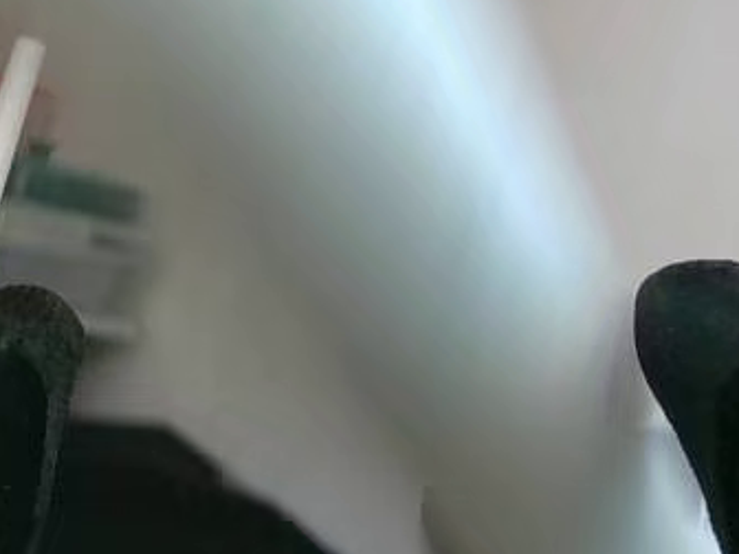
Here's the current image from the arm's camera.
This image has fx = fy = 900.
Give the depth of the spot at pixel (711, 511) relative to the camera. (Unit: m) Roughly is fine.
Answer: 0.09m.
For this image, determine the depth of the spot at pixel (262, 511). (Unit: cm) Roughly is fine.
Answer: 94cm.
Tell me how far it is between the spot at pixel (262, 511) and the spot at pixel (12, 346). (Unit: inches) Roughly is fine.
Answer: 35in.
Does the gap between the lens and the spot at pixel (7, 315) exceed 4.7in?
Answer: No.
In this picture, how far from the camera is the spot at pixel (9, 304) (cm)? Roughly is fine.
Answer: 9cm.
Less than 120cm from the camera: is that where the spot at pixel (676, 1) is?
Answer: Yes.
